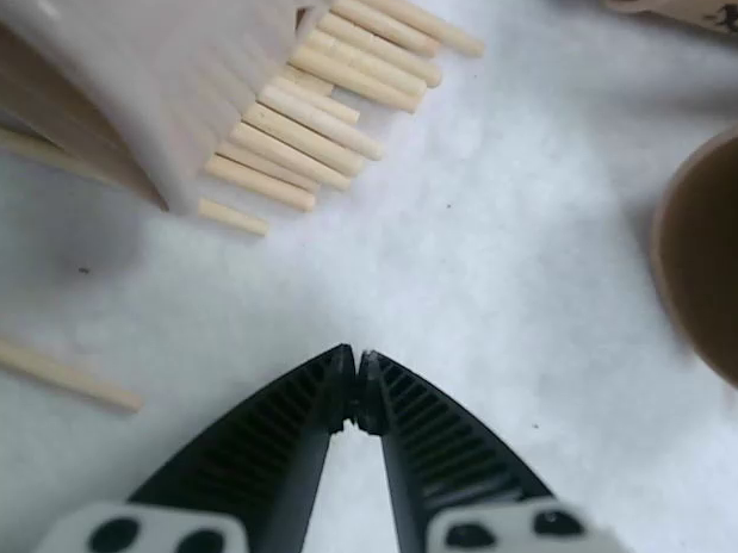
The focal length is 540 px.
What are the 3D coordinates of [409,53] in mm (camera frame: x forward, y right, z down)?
(158, 12, -66)

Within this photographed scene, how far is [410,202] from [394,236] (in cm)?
1.2

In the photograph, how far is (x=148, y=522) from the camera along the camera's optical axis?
7.5 centimetres

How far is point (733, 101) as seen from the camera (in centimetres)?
18.5

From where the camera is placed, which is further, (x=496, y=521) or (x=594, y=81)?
(x=594, y=81)

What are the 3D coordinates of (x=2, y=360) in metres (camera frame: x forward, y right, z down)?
(0.135, -0.090, 0.021)

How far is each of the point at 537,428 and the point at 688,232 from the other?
0.078m

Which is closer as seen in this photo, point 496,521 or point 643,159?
point 496,521

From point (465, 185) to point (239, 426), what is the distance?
0.331ft

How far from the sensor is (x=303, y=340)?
0.152 m

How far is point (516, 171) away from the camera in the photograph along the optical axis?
169mm

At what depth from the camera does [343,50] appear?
0.499 feet

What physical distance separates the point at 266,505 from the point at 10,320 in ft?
0.317

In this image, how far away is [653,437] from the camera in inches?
6.84

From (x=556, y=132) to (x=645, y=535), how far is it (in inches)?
5.23

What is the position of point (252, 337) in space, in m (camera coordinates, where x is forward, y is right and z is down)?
(0.150, -0.032, 0.017)

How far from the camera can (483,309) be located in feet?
0.538

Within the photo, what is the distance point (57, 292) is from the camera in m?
0.140

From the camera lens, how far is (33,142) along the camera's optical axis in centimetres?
13.5

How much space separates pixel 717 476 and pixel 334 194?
159 millimetres
